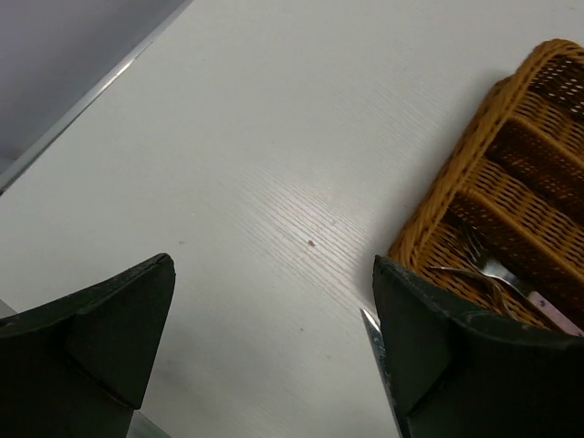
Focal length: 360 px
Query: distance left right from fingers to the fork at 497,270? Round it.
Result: Right: 20 centimetres
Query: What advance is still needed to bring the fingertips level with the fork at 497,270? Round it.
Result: 10 centimetres
